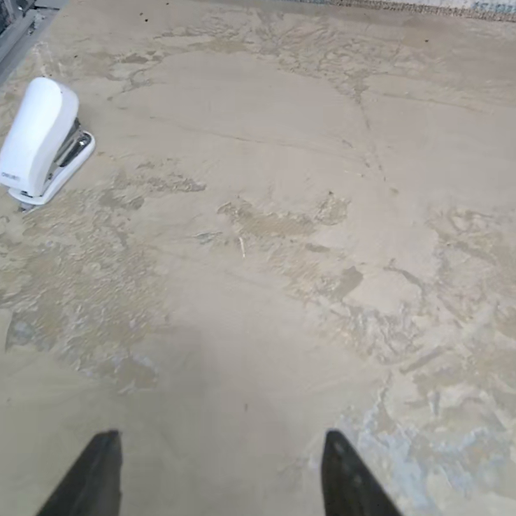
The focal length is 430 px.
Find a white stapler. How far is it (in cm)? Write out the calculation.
Position in the image: (39, 139)
Edge pixels: (23, 206), (72, 90)
Size in the image = sqrt((72 - 23)^2 + (206 - 90)^2) = 126 px
Physical size: about 6.4 cm
Distance from the camera = focal length * physical size / size in the image = 430 * 6.4 / 126 = 21.8 cm
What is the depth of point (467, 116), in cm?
29.4
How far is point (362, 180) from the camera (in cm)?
25.4
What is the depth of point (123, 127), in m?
0.280
